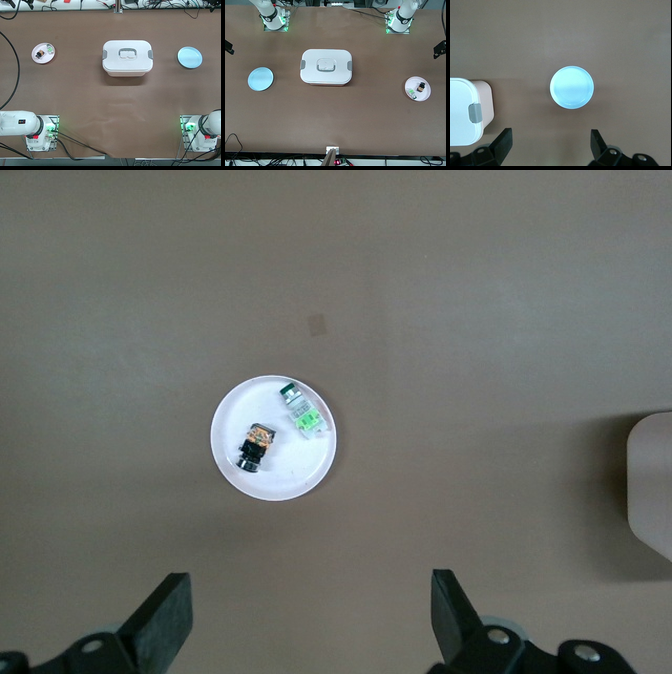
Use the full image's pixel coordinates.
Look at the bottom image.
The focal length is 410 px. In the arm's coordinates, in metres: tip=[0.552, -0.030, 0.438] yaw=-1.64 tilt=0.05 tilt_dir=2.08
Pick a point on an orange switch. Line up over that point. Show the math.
Orange switch: at (253, 447)
Where the gripper would land: (345, 433)
Error right in the image ≈ -0.130 m
Error up in the image ≈ -0.015 m
Image right, in the arm's axes = (cos(yaw), sin(yaw)) = (cos(-1.64), sin(-1.64)) = (-0.069, -0.998)
Image up, in the arm's axes = (-sin(yaw), cos(yaw)) = (0.998, -0.069)
Move = error right × image right + error up × image up = -0.130 × (-0.069, -0.998) + (-0.015) × (0.998, -0.069) = (-0.006, 0.131) m
New position = tip + move = (0.552, -0.030) + (-0.006, 0.131) = (0.546, 0.101) m
Distance to move = √((-0.006)² + 0.131²) = 0.131 m
Lined up already (within 0.02 m)? 0.131 ≥ 0.02, so no
